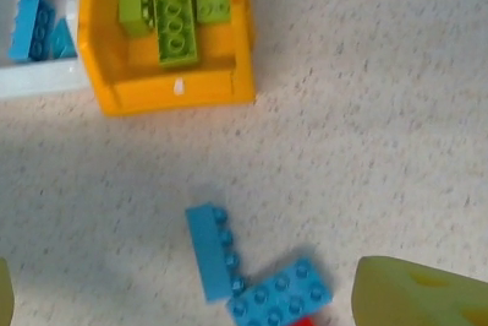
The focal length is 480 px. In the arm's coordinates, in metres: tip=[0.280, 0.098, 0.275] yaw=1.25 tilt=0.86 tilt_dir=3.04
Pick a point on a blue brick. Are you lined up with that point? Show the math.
Blue brick: pixel (292, 293)
Spot straight below the gripper: (274, 284)
Offset right in the picture ≈ 0.011 m
Offset up in the picture ≈ -0.006 m
Picture right, in the arm's axes = (cos(yaw), sin(yaw)) = (cos(1.25), sin(1.25)) = (0.315, 0.949)
Picture up, in the arm's axes = (-sin(yaw), cos(yaw)) = (-0.949, 0.315)
Move = offset right * picture right + offset up * picture up = 0.011 * (0.315, 0.949) + (-0.006) * (-0.949, 0.315) = (0.009, 0.009) m
New position = tip + move = (0.280, 0.098) + (0.009, 0.009) = (0.289, 0.107) m
Distance to move = sqrt(0.009^2 + 0.009^2) = 0.013 m
Lined up (within 0.02 m)? 0.013 < 0.02, so yes
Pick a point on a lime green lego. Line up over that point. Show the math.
Lime green lego: pixel (176, 32)
Spot straight below the gripper: (274, 284)
Offset right in the picture ≈ -0.062 m
Offset up in the picture ≈ 0.192 m
Picture right, in the arm's axes = (cos(yaw), sin(yaw)) = (cos(1.25), sin(1.25)) = (0.315, 0.949)
Picture up, in the arm's axes = (-sin(yaw), cos(yaw)) = (-0.949, 0.315)
Move = offset right * picture right + offset up * picture up = -0.062 * (0.315, 0.949) + 0.192 * (-0.949, 0.315) = (-0.202, 0.002) m
New position = tip + move = (0.280, 0.098) + (-0.202, 0.002) = (0.078, 0.100) m
Distance to move = sqrt((-0.202)^2 + 0.002^2) = 0.202 m
Already lined up (within 0.02 m)? 0.202 >= 0.02, so no
